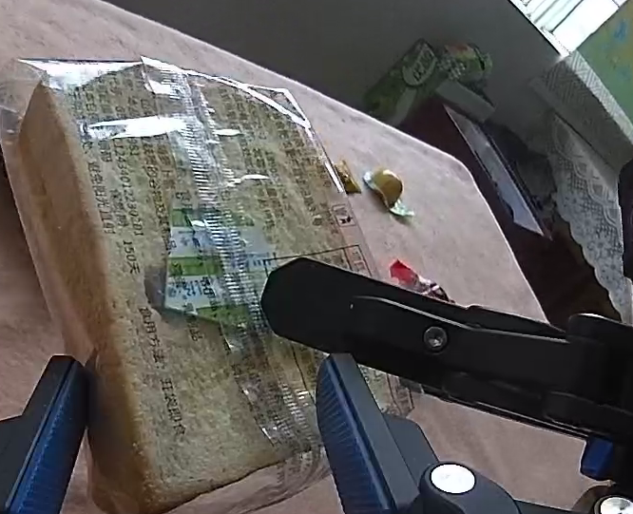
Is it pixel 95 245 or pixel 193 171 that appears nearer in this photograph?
pixel 95 245

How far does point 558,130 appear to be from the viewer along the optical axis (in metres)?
1.396

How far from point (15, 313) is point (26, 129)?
3.88 inches

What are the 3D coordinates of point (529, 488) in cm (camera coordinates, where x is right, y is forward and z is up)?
(15.9, 37.9, -16.5)

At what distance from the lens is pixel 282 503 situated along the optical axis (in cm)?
23.3

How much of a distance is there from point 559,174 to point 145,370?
4.772 ft

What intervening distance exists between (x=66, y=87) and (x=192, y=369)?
0.072 m

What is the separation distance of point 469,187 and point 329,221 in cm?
53.0

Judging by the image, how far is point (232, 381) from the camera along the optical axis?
0.121m

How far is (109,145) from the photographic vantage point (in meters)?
0.125

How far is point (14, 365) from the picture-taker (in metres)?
0.185

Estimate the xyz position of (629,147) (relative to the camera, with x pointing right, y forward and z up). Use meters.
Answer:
(1.073, 1.749, 0.339)

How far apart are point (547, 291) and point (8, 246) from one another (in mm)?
1515

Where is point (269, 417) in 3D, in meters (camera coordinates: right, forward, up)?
(-0.009, 0.122, -0.034)

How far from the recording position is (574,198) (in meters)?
1.350

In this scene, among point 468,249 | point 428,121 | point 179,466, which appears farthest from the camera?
point 428,121

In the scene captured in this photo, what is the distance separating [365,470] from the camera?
8.8 centimetres

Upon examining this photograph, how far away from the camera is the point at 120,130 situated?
129mm

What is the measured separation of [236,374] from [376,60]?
1077mm

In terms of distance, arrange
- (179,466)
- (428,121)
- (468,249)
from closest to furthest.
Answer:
(179,466) → (468,249) → (428,121)

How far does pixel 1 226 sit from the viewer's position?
8.40 inches

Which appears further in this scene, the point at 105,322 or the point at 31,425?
the point at 105,322

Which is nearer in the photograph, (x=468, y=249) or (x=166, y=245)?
(x=166, y=245)
